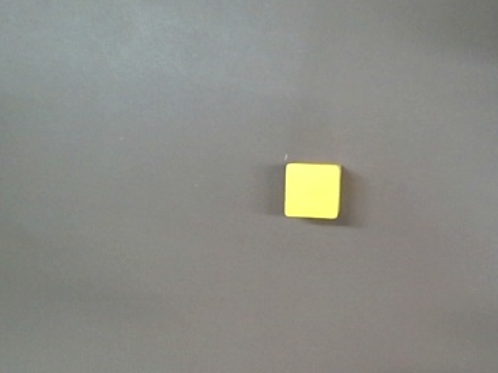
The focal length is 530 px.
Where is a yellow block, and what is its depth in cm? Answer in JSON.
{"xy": [312, 195], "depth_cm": 47.8}
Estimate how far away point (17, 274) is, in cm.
58.4
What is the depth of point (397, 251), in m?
0.53
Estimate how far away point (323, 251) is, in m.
0.54
